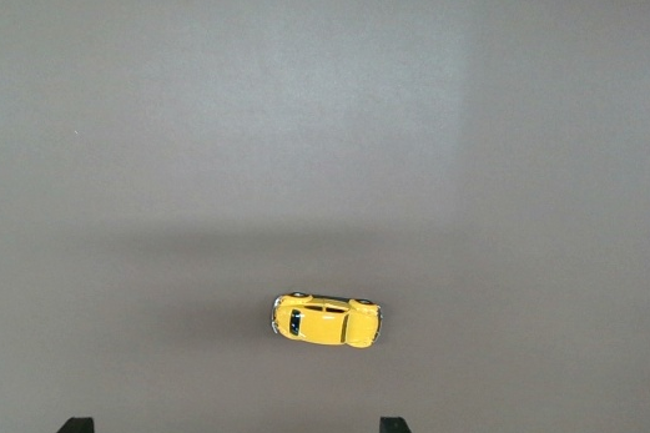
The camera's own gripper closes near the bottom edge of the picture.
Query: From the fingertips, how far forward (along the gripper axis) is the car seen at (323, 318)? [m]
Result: 0.307 m in the pointing direction.
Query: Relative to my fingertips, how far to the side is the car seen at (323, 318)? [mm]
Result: It's 64 mm to the right.
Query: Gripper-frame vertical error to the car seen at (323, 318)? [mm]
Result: You'd move 37 mm down.
